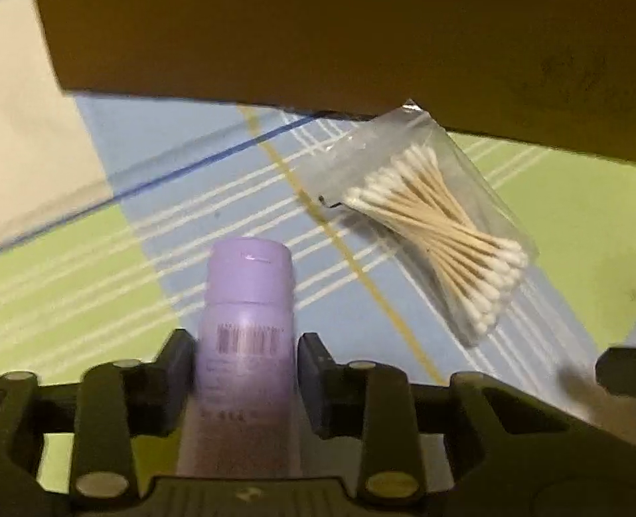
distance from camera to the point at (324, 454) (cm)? 15.2
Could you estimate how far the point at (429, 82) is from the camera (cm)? 20.1
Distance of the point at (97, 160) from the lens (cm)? 18.7
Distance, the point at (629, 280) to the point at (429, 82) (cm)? 13.9
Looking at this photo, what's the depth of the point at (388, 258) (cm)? 19.4
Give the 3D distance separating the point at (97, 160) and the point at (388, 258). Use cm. 12.5
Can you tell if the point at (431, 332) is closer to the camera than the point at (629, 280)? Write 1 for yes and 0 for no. 1
